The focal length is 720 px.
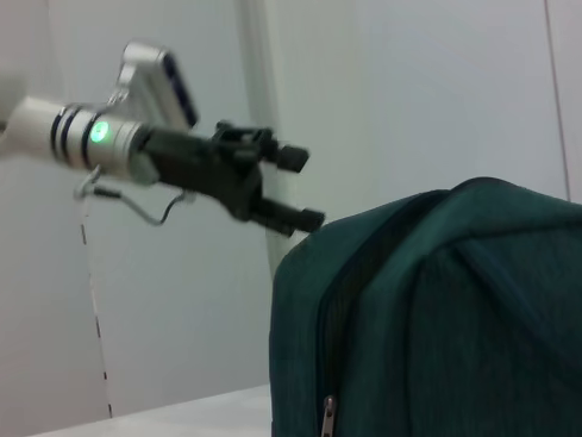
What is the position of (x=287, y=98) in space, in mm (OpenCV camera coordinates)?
(-6, -207, 1248)

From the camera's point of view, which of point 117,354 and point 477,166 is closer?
point 477,166

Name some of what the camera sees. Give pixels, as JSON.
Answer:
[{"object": "bag", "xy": [473, 355]}]

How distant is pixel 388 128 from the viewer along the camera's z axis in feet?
3.143

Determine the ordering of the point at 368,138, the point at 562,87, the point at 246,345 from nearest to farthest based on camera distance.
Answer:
1. the point at 562,87
2. the point at 368,138
3. the point at 246,345

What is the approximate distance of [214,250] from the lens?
1242 mm

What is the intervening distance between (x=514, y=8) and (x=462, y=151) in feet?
0.553

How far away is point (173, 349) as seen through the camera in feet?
3.941

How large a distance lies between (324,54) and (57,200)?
0.486 m

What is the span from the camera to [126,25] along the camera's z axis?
1.299 meters

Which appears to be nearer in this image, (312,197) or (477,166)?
(477,166)

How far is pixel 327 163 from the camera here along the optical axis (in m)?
1.140

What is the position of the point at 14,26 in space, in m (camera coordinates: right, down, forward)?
(-0.475, -0.329, 1.243)

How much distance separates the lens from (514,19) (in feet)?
2.359

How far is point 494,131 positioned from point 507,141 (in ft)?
0.070

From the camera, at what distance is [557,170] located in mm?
700

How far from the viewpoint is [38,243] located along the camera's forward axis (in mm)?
1147

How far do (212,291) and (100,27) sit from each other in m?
0.509
